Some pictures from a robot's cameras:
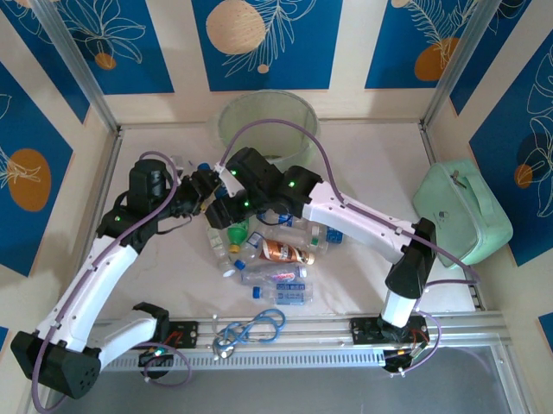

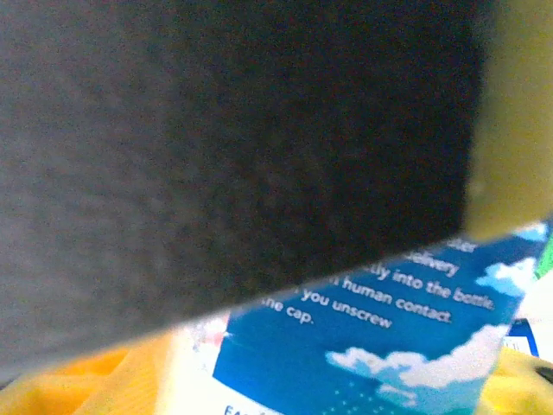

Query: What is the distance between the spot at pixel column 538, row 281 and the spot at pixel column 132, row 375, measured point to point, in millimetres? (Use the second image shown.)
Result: Close to 293 millimetres.
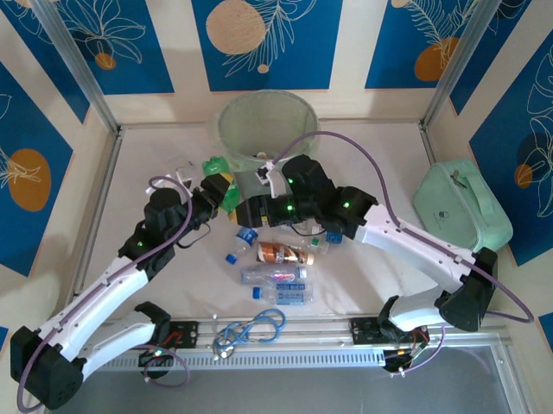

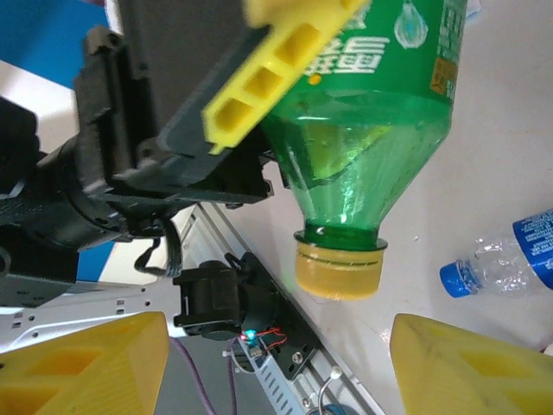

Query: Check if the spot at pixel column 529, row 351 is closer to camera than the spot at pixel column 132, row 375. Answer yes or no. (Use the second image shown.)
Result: No.
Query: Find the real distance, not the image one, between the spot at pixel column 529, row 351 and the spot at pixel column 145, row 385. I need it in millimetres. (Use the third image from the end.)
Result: 258 millimetres
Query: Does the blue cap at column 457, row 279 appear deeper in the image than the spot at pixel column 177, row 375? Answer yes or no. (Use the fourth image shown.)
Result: No.
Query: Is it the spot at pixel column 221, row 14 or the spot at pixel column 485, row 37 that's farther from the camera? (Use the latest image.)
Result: Farther: the spot at pixel column 485, row 37
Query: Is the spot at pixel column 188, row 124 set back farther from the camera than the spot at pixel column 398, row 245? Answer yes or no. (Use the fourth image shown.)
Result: No.
